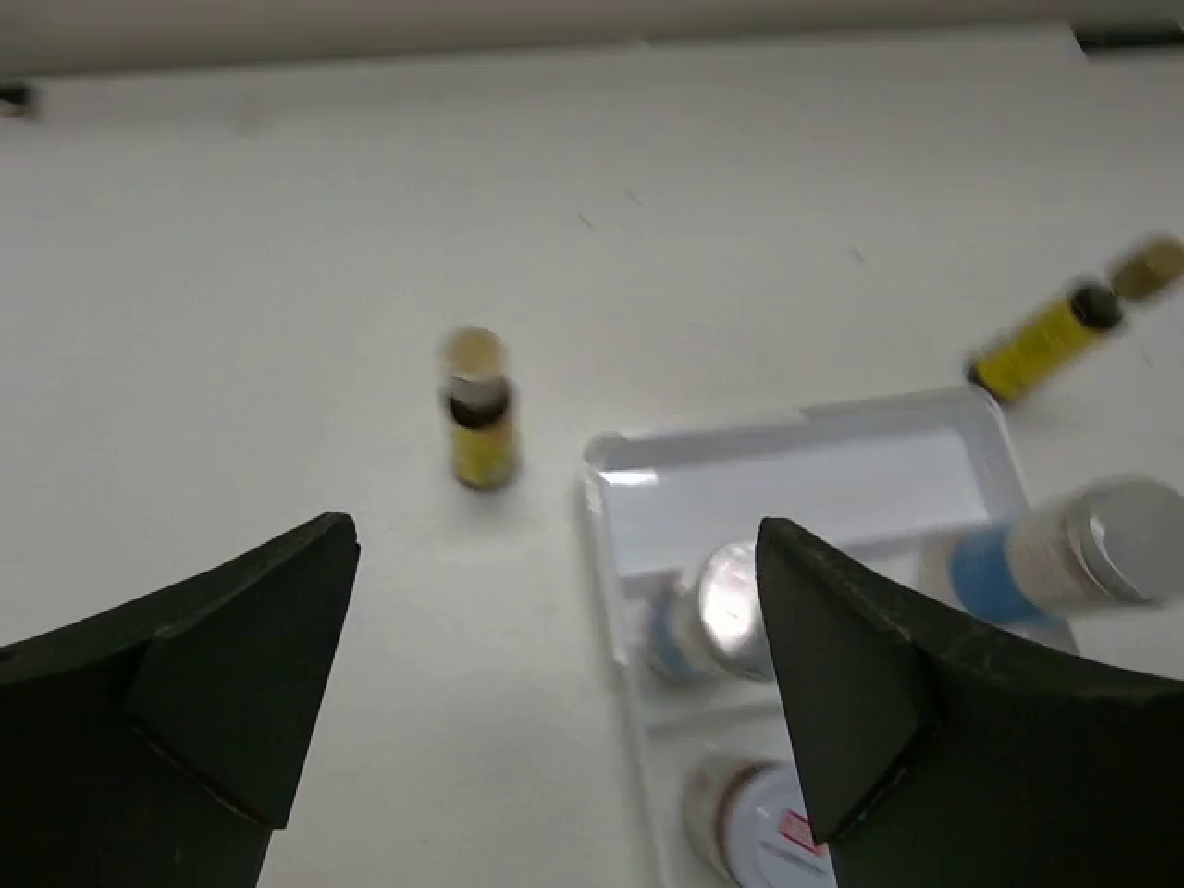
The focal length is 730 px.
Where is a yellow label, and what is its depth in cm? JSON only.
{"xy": [1055, 337], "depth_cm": 46.0}
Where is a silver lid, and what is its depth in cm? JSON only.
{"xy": [1123, 522], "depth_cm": 32.9}
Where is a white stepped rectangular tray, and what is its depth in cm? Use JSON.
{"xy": [885, 472], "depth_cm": 48.9}
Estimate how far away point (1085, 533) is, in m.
0.339
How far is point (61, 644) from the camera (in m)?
0.081
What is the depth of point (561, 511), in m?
0.467
